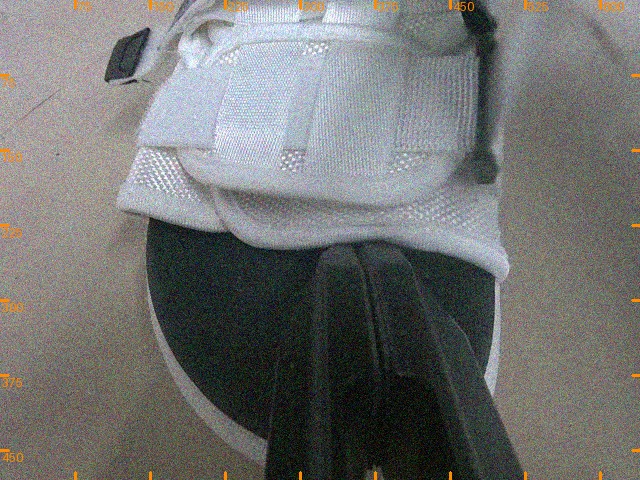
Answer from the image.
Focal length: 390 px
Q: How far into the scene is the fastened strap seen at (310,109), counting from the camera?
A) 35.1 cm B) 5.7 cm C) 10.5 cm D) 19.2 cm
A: C
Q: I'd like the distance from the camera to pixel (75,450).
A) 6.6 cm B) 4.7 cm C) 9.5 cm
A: C
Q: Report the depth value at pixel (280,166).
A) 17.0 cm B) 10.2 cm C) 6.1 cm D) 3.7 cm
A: B
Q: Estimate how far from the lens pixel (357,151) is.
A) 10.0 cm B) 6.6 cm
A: A
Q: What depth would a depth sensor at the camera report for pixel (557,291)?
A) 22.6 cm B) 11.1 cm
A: B
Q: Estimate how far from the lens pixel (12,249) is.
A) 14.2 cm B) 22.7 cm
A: A
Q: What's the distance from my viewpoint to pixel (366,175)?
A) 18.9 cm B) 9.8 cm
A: B
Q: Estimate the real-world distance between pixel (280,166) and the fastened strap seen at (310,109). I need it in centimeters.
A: 1.8 cm
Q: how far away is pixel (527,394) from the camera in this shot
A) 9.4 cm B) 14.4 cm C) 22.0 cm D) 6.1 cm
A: A
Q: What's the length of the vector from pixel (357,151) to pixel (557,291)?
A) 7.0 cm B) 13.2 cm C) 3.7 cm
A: A
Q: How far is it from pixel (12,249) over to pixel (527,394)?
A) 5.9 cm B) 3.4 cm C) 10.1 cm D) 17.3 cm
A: D
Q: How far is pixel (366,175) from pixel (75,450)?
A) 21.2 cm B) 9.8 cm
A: B
